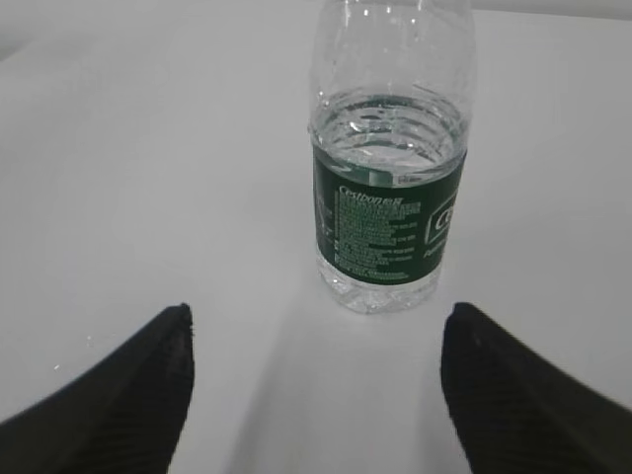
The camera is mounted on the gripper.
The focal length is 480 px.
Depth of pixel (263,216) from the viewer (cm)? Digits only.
27.6

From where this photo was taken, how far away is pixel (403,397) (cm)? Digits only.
19.8

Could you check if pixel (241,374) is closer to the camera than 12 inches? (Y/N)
Y

